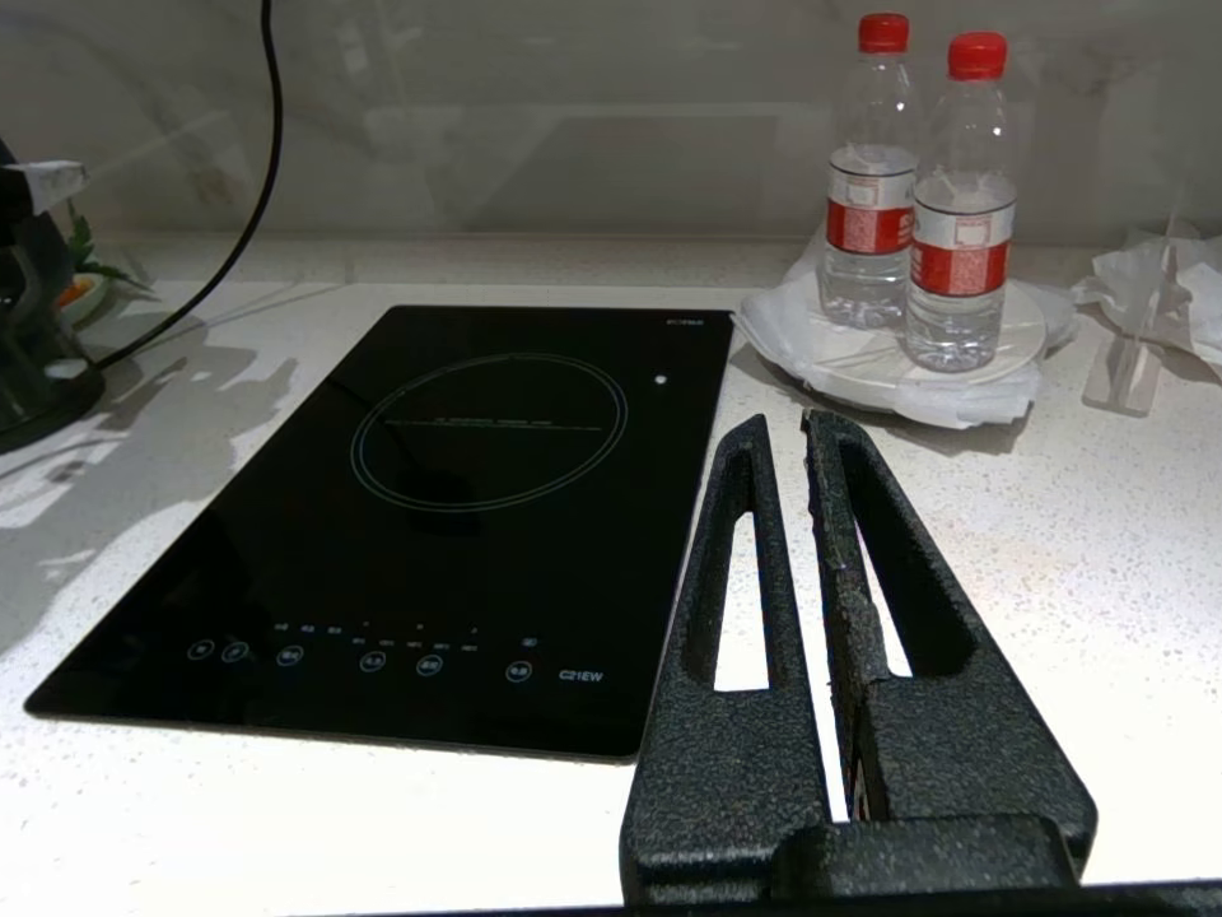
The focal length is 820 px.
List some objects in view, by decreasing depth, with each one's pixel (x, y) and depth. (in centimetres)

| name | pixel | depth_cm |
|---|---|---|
| plastic water bottle | [863, 268] | 57.3 |
| crumpled white tissue | [786, 324] | 56.5 |
| white plate | [863, 368] | 55.4 |
| plastic water bottle | [965, 196] | 47.7 |
| black induction cooktop | [474, 530] | 47.5 |

